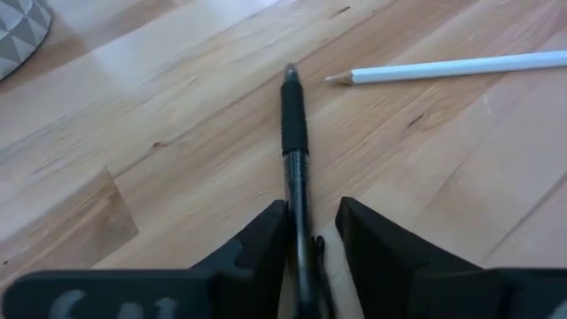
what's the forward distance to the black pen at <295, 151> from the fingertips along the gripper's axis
The along-axis distance from the fingertips to the black pen at <295, 151> works out to 1 cm.

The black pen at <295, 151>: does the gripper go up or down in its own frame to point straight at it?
To aim directly at the black pen at <295, 151>, the end effector must shift, in its own frame, up.

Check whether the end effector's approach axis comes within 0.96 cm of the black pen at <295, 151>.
No.

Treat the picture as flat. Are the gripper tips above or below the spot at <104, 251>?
In the picture, the gripper tips are above the spot at <104, 251>.

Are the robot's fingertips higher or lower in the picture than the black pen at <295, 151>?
The robot's fingertips are lower in the picture.

